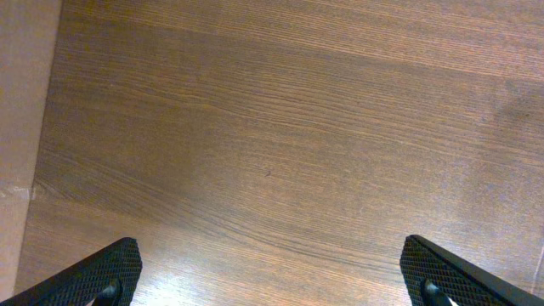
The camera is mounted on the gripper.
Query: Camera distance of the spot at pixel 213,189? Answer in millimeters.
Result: 381
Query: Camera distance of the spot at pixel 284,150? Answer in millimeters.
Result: 368
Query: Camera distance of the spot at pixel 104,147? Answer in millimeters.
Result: 405
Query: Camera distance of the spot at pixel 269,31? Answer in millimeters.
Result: 374
